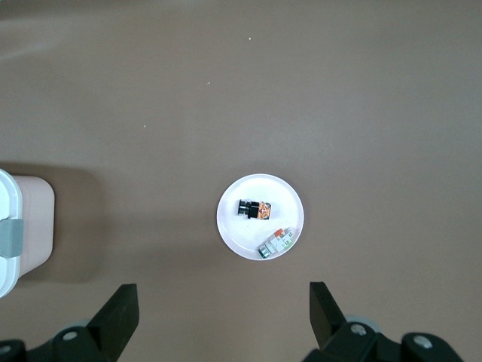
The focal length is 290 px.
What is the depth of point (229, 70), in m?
0.62
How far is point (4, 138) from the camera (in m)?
0.64
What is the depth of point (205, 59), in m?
0.62
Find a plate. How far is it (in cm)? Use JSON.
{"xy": [243, 234], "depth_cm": 63.5}
